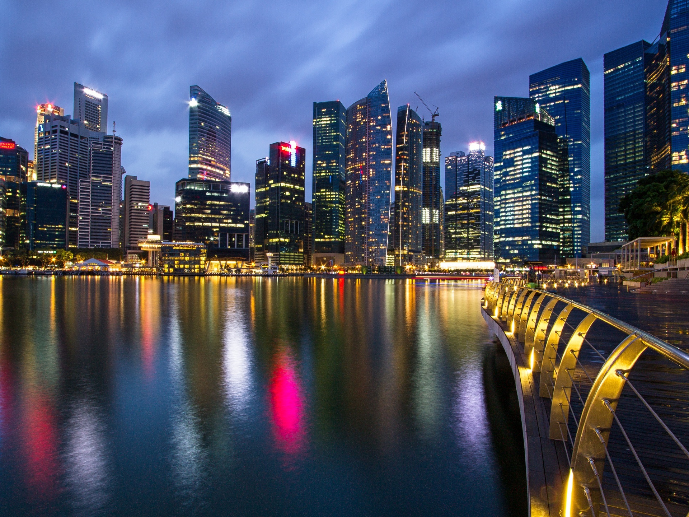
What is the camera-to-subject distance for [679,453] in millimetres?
4838

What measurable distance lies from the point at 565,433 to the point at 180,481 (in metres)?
5.52

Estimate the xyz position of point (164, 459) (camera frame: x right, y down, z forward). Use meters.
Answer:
(-3.08, 3.43, 7.45)

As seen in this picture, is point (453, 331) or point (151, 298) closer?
point (453, 331)

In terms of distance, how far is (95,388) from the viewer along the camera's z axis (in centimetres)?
1136

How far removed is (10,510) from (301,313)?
25002 mm

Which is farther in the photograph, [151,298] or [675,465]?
[151,298]

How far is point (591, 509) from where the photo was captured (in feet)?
11.4

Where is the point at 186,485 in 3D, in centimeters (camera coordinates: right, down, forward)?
(-241, 346, 666)

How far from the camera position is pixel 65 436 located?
8256mm

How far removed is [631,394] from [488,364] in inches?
305

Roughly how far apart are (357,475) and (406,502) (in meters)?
0.95

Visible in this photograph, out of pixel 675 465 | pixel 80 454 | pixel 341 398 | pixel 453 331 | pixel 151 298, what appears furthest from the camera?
pixel 151 298

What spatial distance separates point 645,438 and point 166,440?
297 inches

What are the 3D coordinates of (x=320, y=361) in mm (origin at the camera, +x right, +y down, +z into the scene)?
(-812, 3466, 14874)

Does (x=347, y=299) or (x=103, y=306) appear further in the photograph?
(x=347, y=299)

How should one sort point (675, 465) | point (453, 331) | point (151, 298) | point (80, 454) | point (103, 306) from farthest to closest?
point (151, 298) > point (103, 306) > point (453, 331) > point (80, 454) > point (675, 465)

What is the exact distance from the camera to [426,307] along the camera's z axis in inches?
1446

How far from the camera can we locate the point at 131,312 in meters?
29.6

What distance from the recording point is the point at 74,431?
847 centimetres

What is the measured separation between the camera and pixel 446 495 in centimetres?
655

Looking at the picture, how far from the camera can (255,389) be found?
11.6 metres

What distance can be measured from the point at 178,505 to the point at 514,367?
683cm
